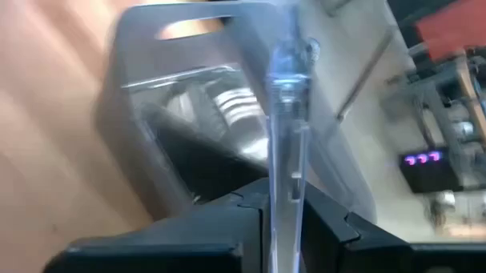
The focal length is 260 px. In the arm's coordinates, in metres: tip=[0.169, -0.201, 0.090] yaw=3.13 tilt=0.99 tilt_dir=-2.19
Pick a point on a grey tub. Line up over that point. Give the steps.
Grey tub: at (144, 104)
Where the gripper would land: (185, 211)
Gap right in the image ≈ -0.037 m
Gap up in the image ≈ 0.067 m
Image right, in the arm's axes = (cos(yaw), sin(yaw)) = (cos(3.13), sin(3.13)) = (-1.000, 0.012)
Image up, in the arm's axes = (-sin(yaw), cos(yaw)) = (-0.012, -1.000)
Move = gap right × image right + gap up × image up = -0.037 × (-1.000, 0.012) + 0.067 × (-0.012, -1.000) = (0.036, -0.067) m
Target = tip + move = (0.169, -0.201) + (0.036, -0.067) = (0.205, -0.268) m
Distance to move = √(0.036² + (-0.067)²) = 0.076 m
Lined up to begin with (within 0.02 m)? 0.076 ≥ 0.02, so no
